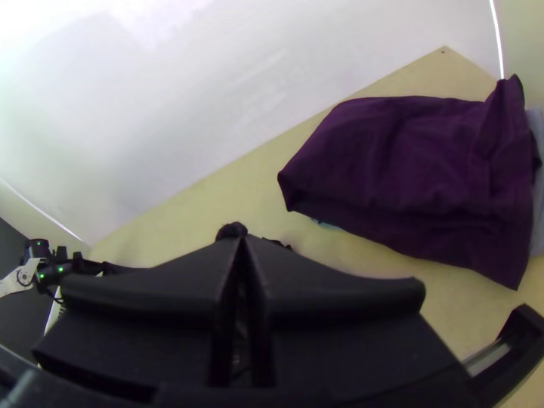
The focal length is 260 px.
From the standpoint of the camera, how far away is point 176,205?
1.946 feet

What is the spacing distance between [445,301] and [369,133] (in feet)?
0.663

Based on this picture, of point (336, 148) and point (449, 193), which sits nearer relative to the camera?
point (449, 193)

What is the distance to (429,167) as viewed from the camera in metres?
0.220

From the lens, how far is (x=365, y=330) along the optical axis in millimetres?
41

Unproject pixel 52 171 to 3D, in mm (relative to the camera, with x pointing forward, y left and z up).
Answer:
(704, 809, 97)

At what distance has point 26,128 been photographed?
0.550 metres

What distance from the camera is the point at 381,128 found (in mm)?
272

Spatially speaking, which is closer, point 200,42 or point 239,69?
point 200,42

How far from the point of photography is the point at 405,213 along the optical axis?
0.780 feet

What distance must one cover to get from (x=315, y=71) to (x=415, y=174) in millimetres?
386

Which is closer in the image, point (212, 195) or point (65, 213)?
point (212, 195)

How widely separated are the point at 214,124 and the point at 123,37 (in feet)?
1.030

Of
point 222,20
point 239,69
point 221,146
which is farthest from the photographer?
point 221,146

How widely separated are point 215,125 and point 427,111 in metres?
0.492

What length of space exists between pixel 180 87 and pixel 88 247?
1.128m

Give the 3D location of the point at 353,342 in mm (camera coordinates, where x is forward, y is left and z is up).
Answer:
(38, -14, -24)

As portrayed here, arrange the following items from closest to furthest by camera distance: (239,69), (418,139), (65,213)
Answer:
(418,139) → (239,69) → (65,213)

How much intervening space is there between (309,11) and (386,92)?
0.742ft

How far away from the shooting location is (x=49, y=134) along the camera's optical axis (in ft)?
1.917

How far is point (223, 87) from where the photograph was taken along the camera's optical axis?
53.6 cm

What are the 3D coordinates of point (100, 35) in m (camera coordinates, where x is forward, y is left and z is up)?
(0.398, 0.381, 0.373)

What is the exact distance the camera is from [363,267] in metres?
0.277
